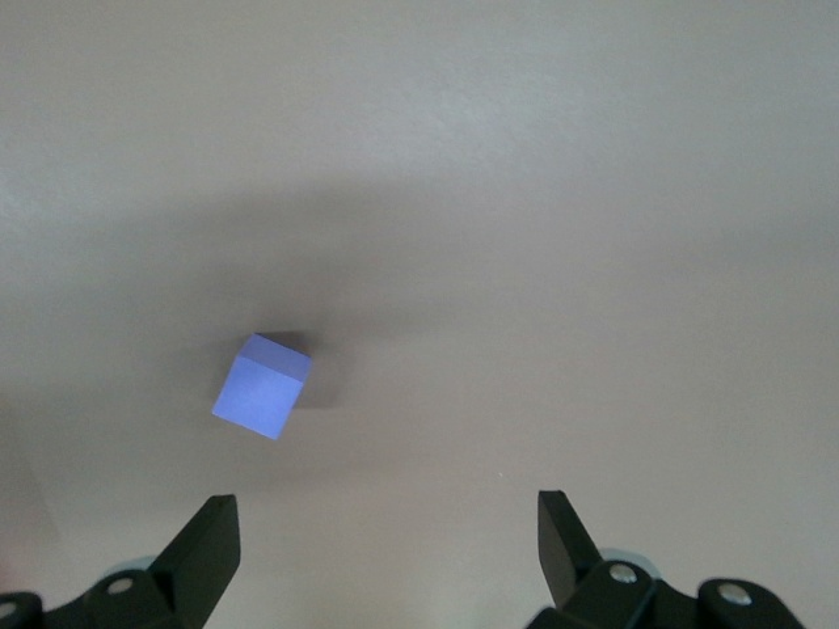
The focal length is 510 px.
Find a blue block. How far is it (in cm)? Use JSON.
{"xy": [264, 385], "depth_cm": 42.8}
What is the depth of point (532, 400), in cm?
51.6
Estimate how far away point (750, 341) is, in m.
0.51
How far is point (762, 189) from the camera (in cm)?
46.8
